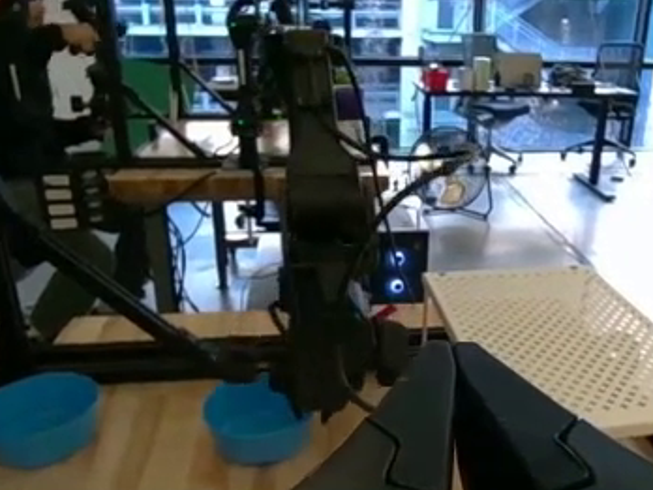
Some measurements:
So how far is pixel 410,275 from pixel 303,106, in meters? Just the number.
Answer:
1.946
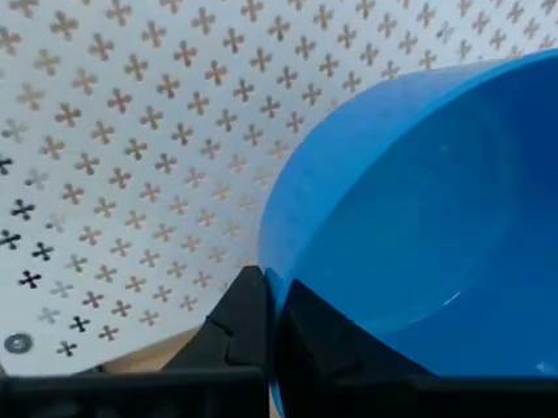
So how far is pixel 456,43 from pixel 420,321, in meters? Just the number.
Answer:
0.106
